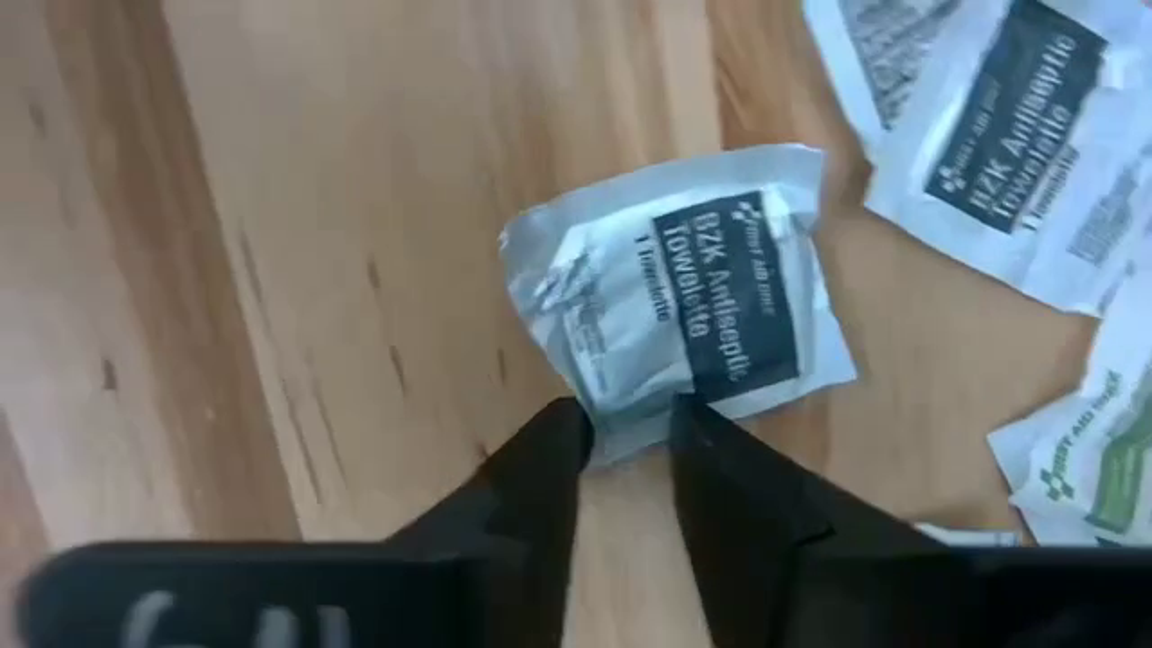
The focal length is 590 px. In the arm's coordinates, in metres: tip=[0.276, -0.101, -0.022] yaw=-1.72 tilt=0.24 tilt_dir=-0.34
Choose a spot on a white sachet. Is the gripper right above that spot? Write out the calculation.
White sachet: pixel (684, 296)
Spot straight below the gripper: (633, 430)
Error right in the image ≈ 0.006 m
Error up in the image ≈ 0.026 m
Image right, in the arm's axes = (cos(yaw), sin(yaw)) = (cos(-1.72), sin(-1.72)) = (-0.149, -0.989)
Image up, in the arm's axes = (-sin(yaw), cos(yaw)) = (0.989, -0.149)
Move = error right × image right + error up × image up = 0.006 × (-0.149, -0.989) + 0.026 × (0.989, -0.149) = (0.025, -0.010) m
New position = tip + move = (0.276, -0.101) + (0.025, -0.010) = (0.301, -0.111) m
Length of the move = √(0.025² + (-0.010)²) = 0.027 m
Lined up (within 0.02 m)? 0.027 ≥ 0.02, so no
